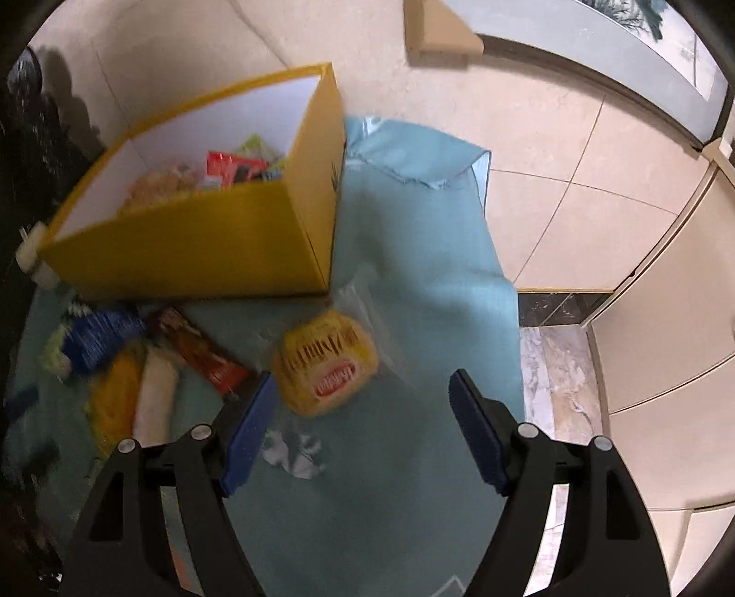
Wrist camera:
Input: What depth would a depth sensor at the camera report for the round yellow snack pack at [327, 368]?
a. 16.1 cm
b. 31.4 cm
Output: a
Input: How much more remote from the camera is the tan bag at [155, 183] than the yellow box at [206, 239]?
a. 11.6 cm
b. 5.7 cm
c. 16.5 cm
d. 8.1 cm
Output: a
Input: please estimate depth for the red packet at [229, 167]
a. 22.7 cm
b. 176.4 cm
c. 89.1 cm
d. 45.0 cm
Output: a
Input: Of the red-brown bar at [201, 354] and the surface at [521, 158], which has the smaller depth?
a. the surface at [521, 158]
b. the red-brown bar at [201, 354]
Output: b
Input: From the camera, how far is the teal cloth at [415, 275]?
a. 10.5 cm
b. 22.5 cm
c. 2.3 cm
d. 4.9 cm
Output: b
